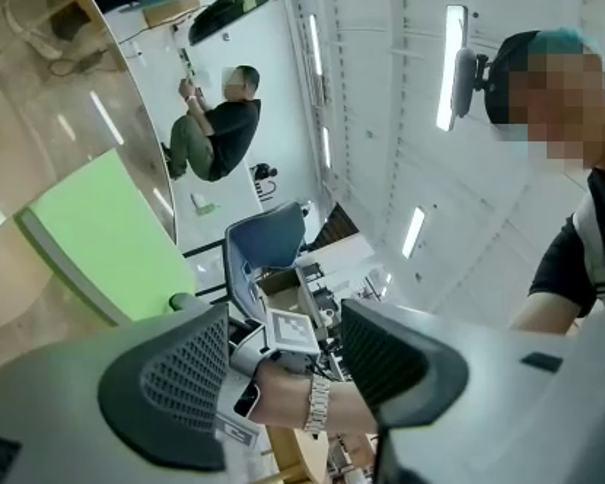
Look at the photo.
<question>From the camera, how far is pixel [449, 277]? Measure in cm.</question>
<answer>It's 314.5 cm away.</answer>
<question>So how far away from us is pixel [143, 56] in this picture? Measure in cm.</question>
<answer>I'd say 121.3 cm.</answer>
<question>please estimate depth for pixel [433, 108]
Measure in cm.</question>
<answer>208.8 cm from the camera.</answer>
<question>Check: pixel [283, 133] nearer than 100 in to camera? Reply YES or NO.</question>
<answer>NO</answer>
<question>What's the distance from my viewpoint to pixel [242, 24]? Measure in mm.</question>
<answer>Close to 2956 mm.</answer>
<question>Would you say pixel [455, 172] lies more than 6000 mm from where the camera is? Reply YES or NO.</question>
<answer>NO</answer>
